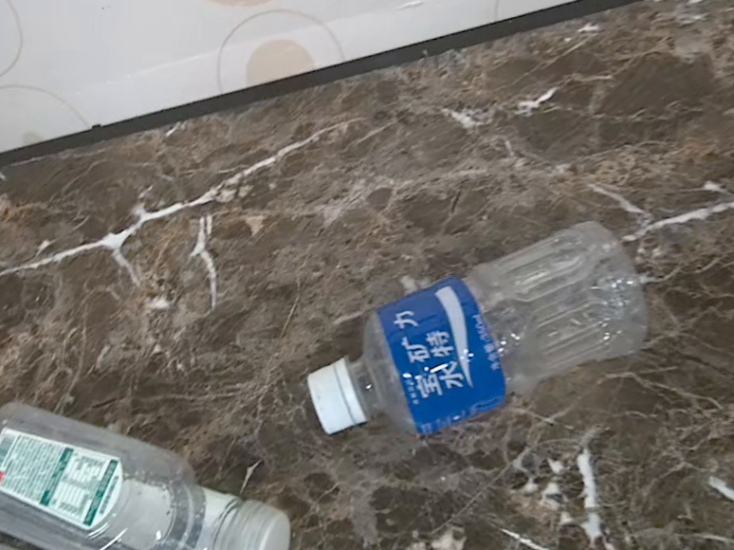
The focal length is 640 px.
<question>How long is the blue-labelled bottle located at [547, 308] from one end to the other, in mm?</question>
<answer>158</answer>
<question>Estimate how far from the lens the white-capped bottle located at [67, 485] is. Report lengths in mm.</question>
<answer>303</answer>
